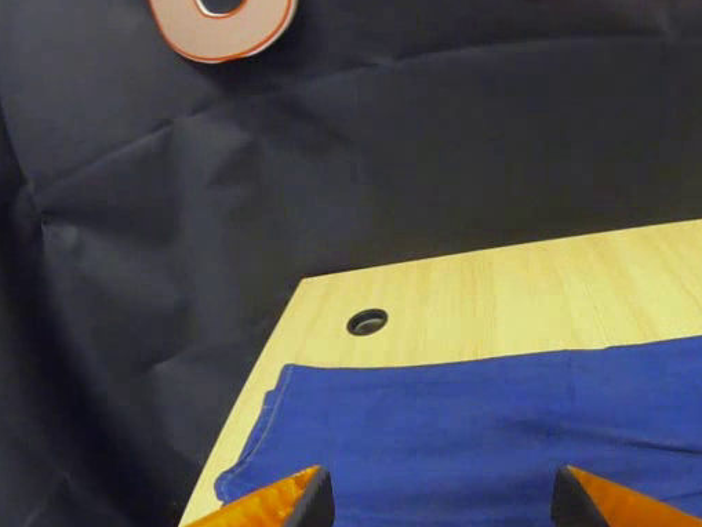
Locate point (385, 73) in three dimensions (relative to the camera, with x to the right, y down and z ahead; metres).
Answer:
(0.029, -0.234, 0.440)

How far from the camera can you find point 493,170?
480mm

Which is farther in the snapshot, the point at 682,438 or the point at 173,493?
the point at 173,493

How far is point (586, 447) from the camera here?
27.3 cm

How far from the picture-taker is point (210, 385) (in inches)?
27.90

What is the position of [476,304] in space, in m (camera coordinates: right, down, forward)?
(0.138, 0.051, 0.471)

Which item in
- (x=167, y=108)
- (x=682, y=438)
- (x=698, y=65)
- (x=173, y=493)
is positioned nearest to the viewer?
(x=682, y=438)

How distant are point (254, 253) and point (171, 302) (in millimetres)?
173

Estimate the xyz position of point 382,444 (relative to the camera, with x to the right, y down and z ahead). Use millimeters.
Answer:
(22, 176, 350)

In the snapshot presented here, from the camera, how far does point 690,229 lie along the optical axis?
1.460 feet

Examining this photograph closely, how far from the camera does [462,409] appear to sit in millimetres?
354

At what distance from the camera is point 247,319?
2.228 feet

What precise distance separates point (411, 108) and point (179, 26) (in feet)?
1.005

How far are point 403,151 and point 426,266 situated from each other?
0.578ft

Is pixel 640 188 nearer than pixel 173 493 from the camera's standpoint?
Yes

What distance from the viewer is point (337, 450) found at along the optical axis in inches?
14.20

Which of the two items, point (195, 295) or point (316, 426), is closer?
point (316, 426)

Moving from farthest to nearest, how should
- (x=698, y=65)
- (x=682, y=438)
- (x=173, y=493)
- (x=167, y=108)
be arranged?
(x=173, y=493) → (x=167, y=108) → (x=698, y=65) → (x=682, y=438)

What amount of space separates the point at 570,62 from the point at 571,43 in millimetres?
25

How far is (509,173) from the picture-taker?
1.566 ft

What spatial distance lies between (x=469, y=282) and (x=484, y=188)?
12.9 centimetres

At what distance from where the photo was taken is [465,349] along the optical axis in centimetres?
41.8

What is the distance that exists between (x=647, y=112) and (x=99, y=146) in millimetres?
685
